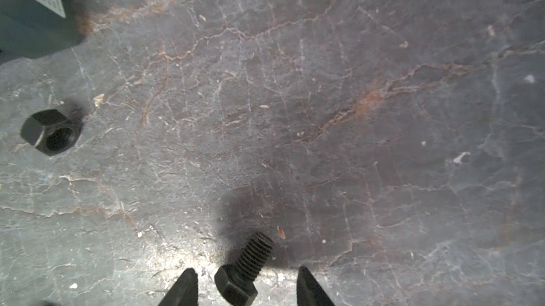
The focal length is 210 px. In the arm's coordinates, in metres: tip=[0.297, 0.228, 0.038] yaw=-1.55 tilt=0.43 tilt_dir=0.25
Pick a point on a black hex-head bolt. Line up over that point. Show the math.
Black hex-head bolt: pixel (234, 277)
Where the gripper would land: (247, 269)
Offset right in the picture ~ -0.005 m
Offset up in the picture ~ -0.003 m
Picture right, in the arm's axes = (cos(yaw), sin(yaw)) = (cos(-1.55), sin(-1.55)) = (0.021, -1.000)
Picture up, in the arm's axes = (-sin(yaw), cos(yaw)) = (1.000, 0.021)
Move = offset right * picture right + offset up * picture up = -0.005 * (0.021, -1.000) + (-0.003) * (1.000, 0.021) = (-0.003, 0.005) m
Goal = tip + move = (0.297, 0.228) + (-0.003, 0.005) = (0.294, 0.233) m
Length of the move = sqrt((-0.003)**2 + 0.005**2) = 0.006 m
Lined up before the move (within 0.02 m)? 0.006 < 0.02, so yes
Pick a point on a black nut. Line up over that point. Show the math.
Black nut: pixel (49, 131)
Where the gripper would land: (247, 269)
Offset right in the picture ~ -0.101 m
Offset up in the picture ~ 0.067 m
Picture right, in the arm's axes = (cos(yaw), sin(yaw)) = (cos(-1.55), sin(-1.55)) = (0.021, -1.000)
Picture up, in the arm's axes = (-sin(yaw), cos(yaw)) = (1.000, 0.021)
Move = offset right * picture right + offset up * picture up = -0.101 * (0.021, -1.000) + 0.067 * (1.000, 0.021) = (0.065, 0.102) m
Goal = tip + move = (0.297, 0.228) + (0.065, 0.102) = (0.362, 0.330) m
Length of the move = sqrt(0.065**2 + 0.102**2) = 0.121 m
Lined up before the move (within 0.02 m)? 0.121 >= 0.02, so no
